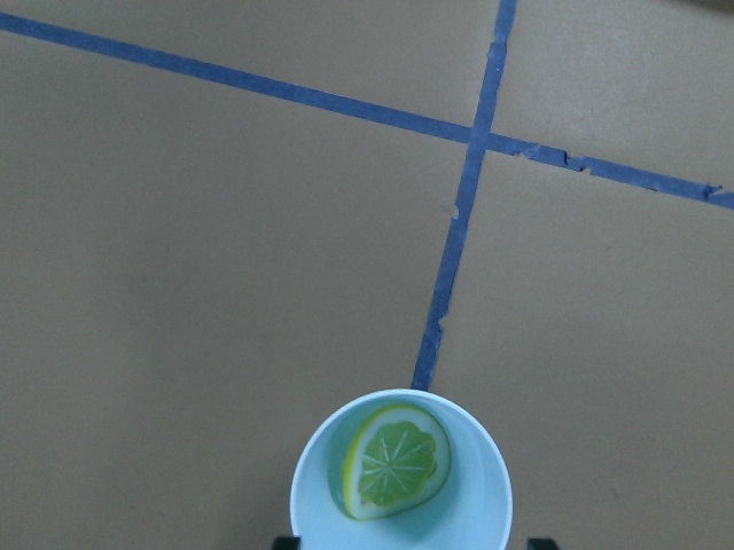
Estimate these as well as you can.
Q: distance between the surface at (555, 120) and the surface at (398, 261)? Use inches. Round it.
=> 5 in
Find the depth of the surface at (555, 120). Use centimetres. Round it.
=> 29 cm
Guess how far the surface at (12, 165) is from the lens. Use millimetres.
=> 279 mm
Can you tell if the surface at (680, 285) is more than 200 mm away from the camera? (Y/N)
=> Y
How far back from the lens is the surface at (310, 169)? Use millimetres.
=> 282 mm
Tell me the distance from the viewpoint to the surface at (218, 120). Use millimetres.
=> 285 mm
